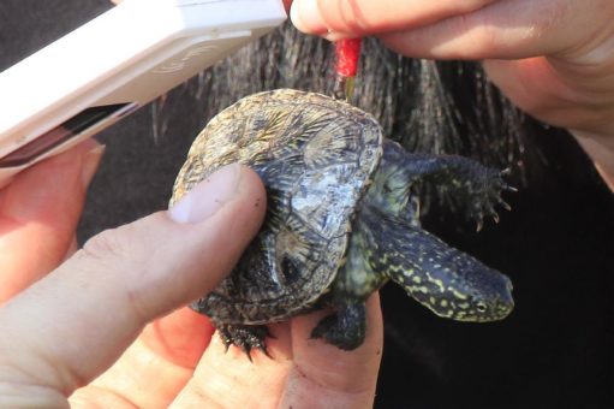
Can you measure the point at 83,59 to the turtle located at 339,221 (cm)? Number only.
6.6
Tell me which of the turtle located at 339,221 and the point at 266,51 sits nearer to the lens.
turtle located at 339,221
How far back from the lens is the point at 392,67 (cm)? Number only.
28.4
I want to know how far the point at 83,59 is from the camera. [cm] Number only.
21.5
